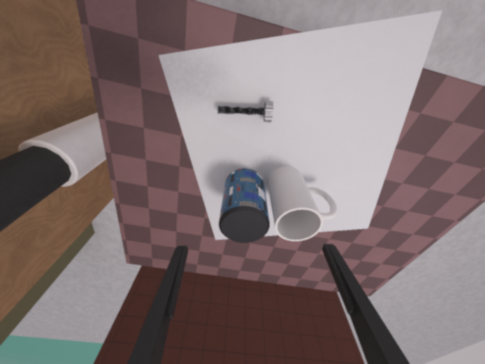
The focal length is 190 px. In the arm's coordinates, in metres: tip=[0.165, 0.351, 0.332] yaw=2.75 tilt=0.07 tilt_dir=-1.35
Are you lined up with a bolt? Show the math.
Bolt: at (255, 111)
Spot straight below the gripper: (248, 120)
Error right in the image ≈ 0.008 m
Error up in the image ≈ 0.018 m
Image right, in the arm's axes = (cos(yaw), sin(yaw)) = (cos(2.75), sin(2.75)) = (-0.924, 0.382)
Image up, in the arm's axes = (-sin(yaw), cos(yaw)) = (-0.382, -0.924)
Move = error right * image right + error up * image up = 0.008 * (-0.924, 0.382) + 0.018 * (-0.382, -0.924) = (-0.014, -0.014) m
Goal = tip + move = (0.165, 0.351) + (-0.014, -0.014) = (0.151, 0.337) m
Distance to move = sqrt((-0.014)^2 + (-0.014)^2) = 0.01980 m
Lined up (within 0.02 m)? 0.01980 < 0.02, so yes
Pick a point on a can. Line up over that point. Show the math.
Can: at (244, 207)
Spot straight below the gripper: (248, 120)
Error right in the image ≈ -0.005 m
Error up in the image ≈ -0.084 m
Image right, in the arm's axes = (cos(yaw), sin(yaw)) = (cos(2.75), sin(2.75)) = (-0.924, 0.382)
Image up, in the arm's axes = (-sin(yaw), cos(yaw)) = (-0.382, -0.924)
Move = error right * image right + error up * image up = -0.005 * (-0.924, 0.382) + (-0.084) * (-0.382, -0.924) = (0.037, 0.076) m
Goal = tip + move = (0.165, 0.351) + (0.037, 0.076) = (0.202, 0.427) m
Distance to move = sqrt(0.037^2 + 0.076^2) = 0.085 m
Already lined up (within 0.02 m)? 0.085 >= 0.02, so no
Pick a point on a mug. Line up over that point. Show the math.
Mug: at (293, 198)
Spot straight below the gripper: (248, 120)
Error right in the image ≈ 0.064 m
Error up in the image ≈ -0.081 m
Image right, in the arm's axes = (cos(yaw), sin(yaw)) = (cos(2.75), sin(2.75)) = (-0.924, 0.382)
Image up, in the arm's axes = (-sin(yaw), cos(yaw)) = (-0.382, -0.924)
Move = error right * image right + error up * image up = 0.064 * (-0.924, 0.382) + (-0.081) * (-0.382, -0.924) = (-0.028, 0.099) m
Goal = tip + move = (0.165, 0.351) + (-0.028, 0.099) = (0.137, 0.450) m
Distance to move = sqrt((-0.028)^2 + 0.099^2) = 0.103 m
Already lined up (within 0.02 m)? 0.103 >= 0.02, so no
